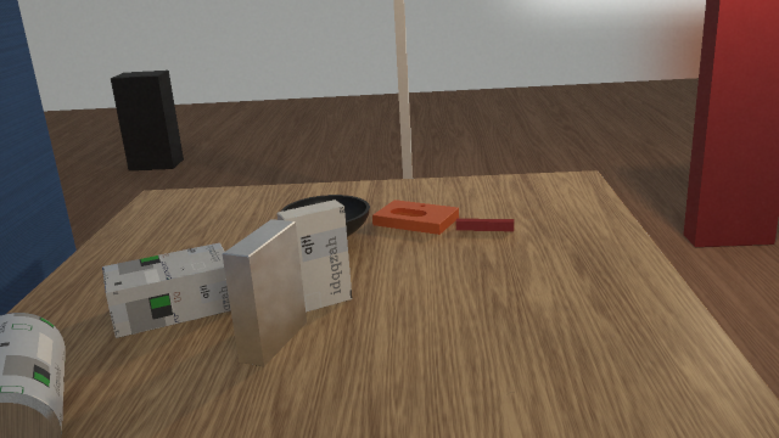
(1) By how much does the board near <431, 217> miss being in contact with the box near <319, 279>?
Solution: 16.0 cm
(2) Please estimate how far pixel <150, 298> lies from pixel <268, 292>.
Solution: 12.8 cm
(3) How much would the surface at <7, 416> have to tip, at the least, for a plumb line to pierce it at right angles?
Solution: 90 deg
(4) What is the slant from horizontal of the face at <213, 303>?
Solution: 90 deg
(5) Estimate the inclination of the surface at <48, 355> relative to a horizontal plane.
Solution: 57 deg
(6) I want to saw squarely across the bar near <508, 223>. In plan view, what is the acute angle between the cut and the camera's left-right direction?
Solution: 77 deg
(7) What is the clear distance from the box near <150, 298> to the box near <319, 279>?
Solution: 4.5 cm
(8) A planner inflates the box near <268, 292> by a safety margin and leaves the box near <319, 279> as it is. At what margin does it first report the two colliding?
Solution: 1.0 cm
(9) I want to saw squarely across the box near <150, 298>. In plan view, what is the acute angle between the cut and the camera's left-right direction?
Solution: 68 deg
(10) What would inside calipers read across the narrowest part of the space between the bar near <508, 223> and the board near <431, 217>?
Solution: 0.9 cm
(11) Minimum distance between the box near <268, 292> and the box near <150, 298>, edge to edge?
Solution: 5.0 cm
